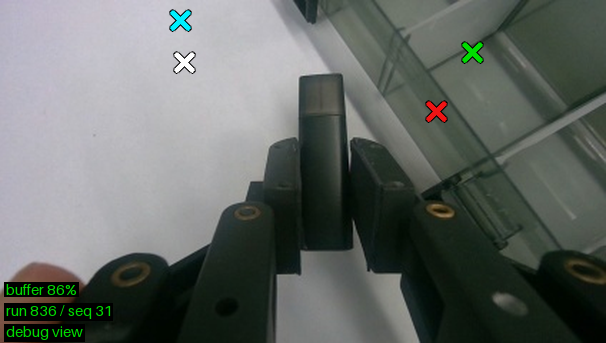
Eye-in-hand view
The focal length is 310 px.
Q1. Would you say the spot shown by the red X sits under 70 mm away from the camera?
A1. no

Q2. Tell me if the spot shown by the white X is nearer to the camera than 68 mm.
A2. no

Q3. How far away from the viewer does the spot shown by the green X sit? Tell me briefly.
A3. Close to 140 mm.

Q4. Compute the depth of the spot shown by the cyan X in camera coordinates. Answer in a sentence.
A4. The camera is 155 mm from the spot shown by the cyan X.

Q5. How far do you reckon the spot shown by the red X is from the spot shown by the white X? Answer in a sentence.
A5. It comes to 117 mm.

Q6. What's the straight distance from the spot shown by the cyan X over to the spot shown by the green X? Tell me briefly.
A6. approx 140 mm

